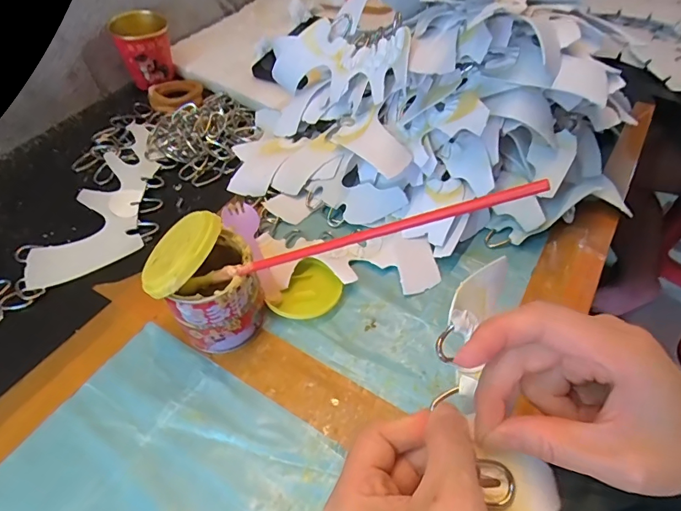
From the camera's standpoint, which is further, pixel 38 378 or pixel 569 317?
pixel 38 378

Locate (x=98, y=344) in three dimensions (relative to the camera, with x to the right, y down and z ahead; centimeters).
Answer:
(-18.7, 6.9, 33.6)

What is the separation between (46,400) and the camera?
12.12 inches

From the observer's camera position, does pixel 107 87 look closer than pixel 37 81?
No

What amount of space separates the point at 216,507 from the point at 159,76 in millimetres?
497

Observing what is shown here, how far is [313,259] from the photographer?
1.226 ft

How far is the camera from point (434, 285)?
36.5cm

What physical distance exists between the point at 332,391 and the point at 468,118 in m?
0.225

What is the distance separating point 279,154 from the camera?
17.56 inches

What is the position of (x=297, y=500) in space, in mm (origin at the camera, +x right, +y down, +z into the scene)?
(-26, 150, 265)

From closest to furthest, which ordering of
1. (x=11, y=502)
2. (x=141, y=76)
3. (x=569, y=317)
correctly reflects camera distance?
(x=569, y=317) < (x=11, y=502) < (x=141, y=76)

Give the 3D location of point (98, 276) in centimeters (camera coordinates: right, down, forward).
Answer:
(-20.9, 1.8, 37.4)

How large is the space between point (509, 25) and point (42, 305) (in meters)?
0.432

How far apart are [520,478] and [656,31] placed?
0.670 m

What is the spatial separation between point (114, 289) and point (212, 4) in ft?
1.566

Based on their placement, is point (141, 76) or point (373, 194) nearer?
point (373, 194)

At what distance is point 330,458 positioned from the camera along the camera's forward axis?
0.918 feet

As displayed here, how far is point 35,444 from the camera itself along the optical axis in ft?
0.945

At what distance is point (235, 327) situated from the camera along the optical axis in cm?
30.8

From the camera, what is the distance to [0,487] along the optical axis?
272 millimetres

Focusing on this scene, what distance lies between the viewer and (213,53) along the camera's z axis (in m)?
0.591

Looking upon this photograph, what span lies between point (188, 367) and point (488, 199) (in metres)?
0.240

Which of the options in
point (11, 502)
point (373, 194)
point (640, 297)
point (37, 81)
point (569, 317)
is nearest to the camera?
point (569, 317)
